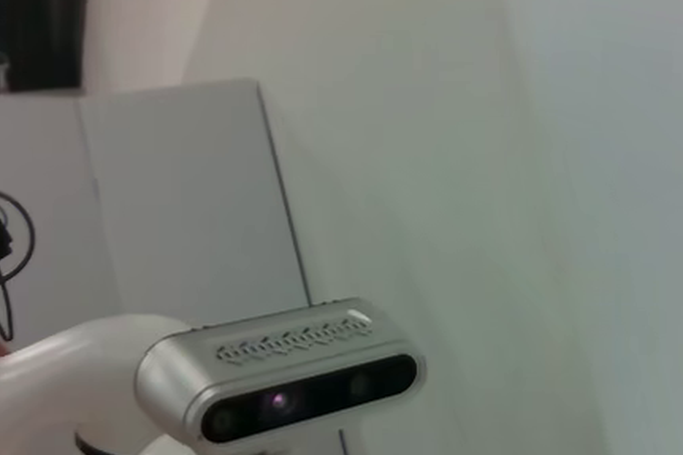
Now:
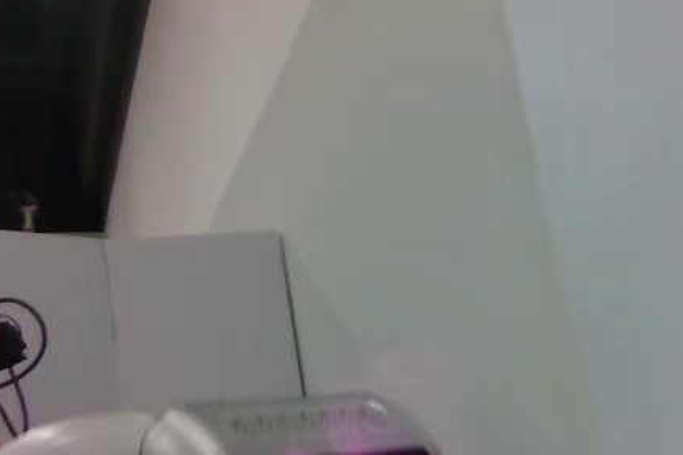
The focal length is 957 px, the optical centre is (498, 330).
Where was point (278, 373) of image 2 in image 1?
[269, 228]
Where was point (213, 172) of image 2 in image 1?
[182, 19]
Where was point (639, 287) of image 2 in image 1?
[617, 128]
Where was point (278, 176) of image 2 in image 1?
[249, 22]
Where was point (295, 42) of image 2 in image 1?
out of view
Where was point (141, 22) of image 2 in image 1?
out of view
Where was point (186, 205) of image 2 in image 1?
[159, 56]
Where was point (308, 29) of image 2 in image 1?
out of view
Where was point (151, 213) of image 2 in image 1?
[125, 66]
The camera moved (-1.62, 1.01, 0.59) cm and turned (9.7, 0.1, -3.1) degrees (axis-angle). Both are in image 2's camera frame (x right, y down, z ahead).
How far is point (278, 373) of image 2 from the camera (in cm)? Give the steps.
In image 1: (269, 228)
Lens distortion: small
Corrected for the turn = (269, 228) rotated by (-9.7, -0.1, 3.1) degrees = (270, 378)
Parallax in x = 270 - 278 = -8 px, too small to triangulate
Estimated depth ≈ 188.4 cm
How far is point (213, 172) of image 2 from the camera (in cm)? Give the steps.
In image 1: (182, 19)
Lens distortion: small
Corrected for the turn = (182, 19) rotated by (-9.7, -0.1, 3.1) degrees = (205, 174)
Parallax in x = 205 - 213 = -8 px, too small to triangulate
Estimated depth ≈ 237.2 cm
